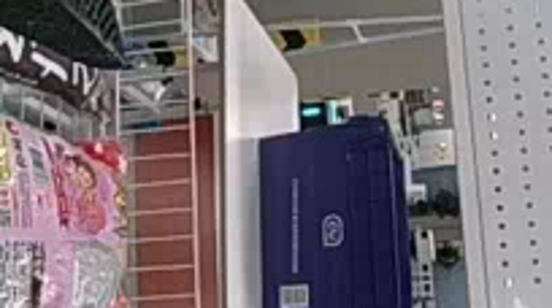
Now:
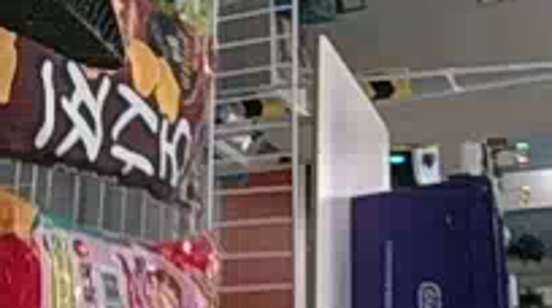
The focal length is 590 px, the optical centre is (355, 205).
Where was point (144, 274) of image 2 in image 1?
[63, 156]
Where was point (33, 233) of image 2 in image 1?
out of view
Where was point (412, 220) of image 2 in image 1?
[316, 158]
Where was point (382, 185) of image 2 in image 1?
[291, 127]
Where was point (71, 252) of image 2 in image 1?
[4, 129]
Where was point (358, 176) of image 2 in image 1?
[267, 120]
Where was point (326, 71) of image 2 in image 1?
[234, 21]
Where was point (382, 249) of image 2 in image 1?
[289, 186]
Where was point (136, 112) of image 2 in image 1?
hidden
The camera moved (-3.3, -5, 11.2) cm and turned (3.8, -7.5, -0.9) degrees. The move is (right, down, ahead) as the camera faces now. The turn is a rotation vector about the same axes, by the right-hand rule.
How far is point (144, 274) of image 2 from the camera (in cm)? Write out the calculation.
Same point in image 1: (63, 156)
Lens distortion: small
Corrected for the turn = (63, 156) rotated by (-3.8, 7.5, 0.9) degrees = (155, 193)
Disparity in y = 193 - 274 = -81 px
Pixels from centre = 193 - 205 = -12 px
Depth = (focal length * move down - pixels from centre * move ahead) / disparity = (590 * (-5) - (-12) * 11.2) / (-81) = (-2950 - (-134.4)) / (-81) = -2815.6 / (-81) = 34.8 cm
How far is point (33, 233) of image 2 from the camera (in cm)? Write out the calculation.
Same point in image 1: out of view, so can't triangulate
Depth by eye ≈ 27.7 cm
